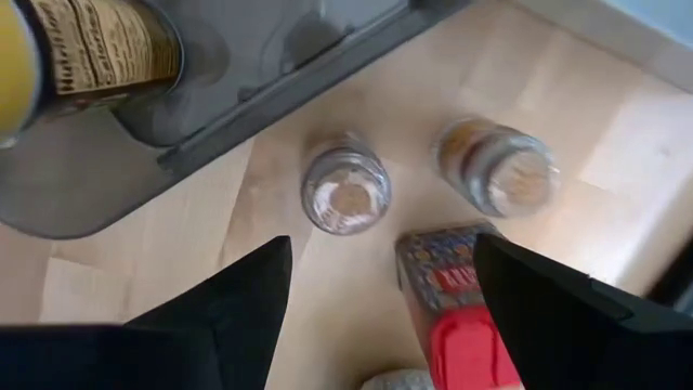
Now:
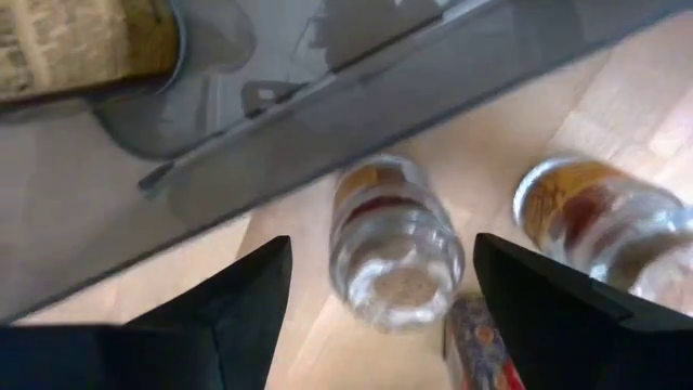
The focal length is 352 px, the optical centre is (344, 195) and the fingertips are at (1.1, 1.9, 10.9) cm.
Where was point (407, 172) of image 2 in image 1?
[349, 133]
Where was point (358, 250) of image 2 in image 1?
[318, 179]
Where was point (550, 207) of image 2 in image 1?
[452, 152]
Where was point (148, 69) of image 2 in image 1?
[164, 75]
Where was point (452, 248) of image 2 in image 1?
[381, 175]
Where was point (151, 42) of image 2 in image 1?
[165, 55]
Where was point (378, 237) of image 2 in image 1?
[330, 169]
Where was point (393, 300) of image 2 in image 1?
[345, 208]
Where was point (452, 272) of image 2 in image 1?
[381, 189]
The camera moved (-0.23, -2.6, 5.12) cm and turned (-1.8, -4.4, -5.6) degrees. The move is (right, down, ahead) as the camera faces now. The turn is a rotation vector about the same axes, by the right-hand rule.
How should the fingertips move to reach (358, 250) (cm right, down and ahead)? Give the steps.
Same point in image 1: (318, 179)
Lens distortion: small
With the camera's turn undone = (318, 179) rotated by (1.8, 4.4, 5.6) degrees = (347, 167)
Parallax in y = 167 - 250 = -83 px
Pixels from centre = 167 - 195 = -28 px
Depth = (focal length · move down - pixels from centre · move ahead) / parallax = (352 · (-2.6) - (-28) · 5.12) / (-83) = (-915.2 - (-143.36)) / (-83) = -771.84 / (-83) = 9.3 cm
Right of the camera = (x - centre x) · depth / focal length = (358 - 344) · 9.3 / 352 = 0.4 cm
Down from the camera = (y - centre y) · depth / focal length = (250 - 195) · 9.3 / 352 = 1.5 cm
Offset = (right, down, depth) - fingertips = (0.4, 1.5, 9.3) - (1.1, 1.9, 10.9) = (-0.7, -0.4, -1.6) cm
Between the fingers? yes
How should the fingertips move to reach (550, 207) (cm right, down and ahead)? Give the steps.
Same point in image 1: (452, 152)
Lens distortion: small
With the camera's turn undone = (452, 152) rotated by (1.8, 4.4, 5.6) degrees = (487, 152)
Parallax in x = 487 - 550 = -63 px
Pixels from centre = 487 - 344 = 143 px
Depth = (focal length · move right - pixels from centre · move ahead) / parallax = (352 · (-0.23) - 143 · 5.12) / (-63) = (-80.96 - 732.16) / (-63) = -813.12 / (-63) = 12.9 cm
Right of the camera ≈ 7.7 cm
Down from the camera ≈ 0.4 cm
Offset = (right, down, depth) - fingertips = (7.7, 0.4, 12.9) - (1.1, 1.9, 10.9) = (6.6, -1.5, 2.0) cm
Between the fingers? no
